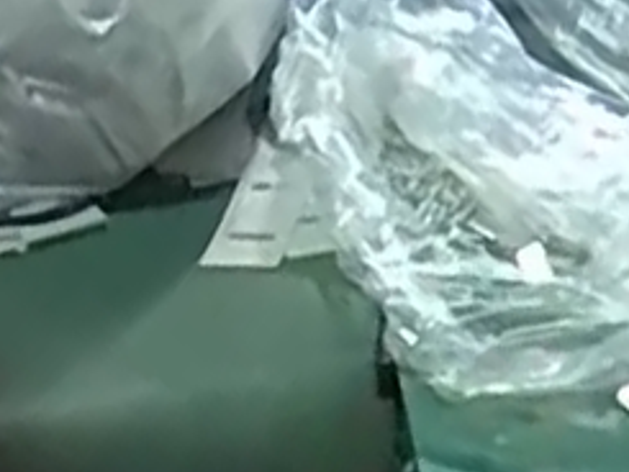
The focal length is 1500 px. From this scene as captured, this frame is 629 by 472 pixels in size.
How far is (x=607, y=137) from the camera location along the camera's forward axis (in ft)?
1.571

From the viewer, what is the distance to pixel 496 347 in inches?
16.69

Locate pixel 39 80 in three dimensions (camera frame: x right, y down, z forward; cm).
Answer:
(-8.7, -5.0, 49.3)

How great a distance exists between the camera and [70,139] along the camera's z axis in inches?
19.69

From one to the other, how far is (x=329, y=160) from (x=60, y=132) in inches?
3.47

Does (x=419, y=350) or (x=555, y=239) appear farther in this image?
(x=555, y=239)

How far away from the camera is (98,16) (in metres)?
0.487

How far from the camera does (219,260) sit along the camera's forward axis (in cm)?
48.7

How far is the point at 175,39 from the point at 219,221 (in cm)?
6.2

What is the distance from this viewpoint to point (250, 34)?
54.2cm

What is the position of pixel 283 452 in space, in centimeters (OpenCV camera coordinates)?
(-0.8, 6.1, 42.8)

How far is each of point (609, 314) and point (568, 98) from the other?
0.101 metres

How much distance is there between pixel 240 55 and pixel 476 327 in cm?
15.6

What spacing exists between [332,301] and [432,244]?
35 mm

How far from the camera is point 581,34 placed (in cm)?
56.1

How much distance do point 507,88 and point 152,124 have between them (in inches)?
4.68

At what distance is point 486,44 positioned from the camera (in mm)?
491

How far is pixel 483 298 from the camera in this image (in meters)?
0.434

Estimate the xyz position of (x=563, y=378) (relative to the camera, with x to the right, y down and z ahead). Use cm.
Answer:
(7.2, 4.1, 42.9)
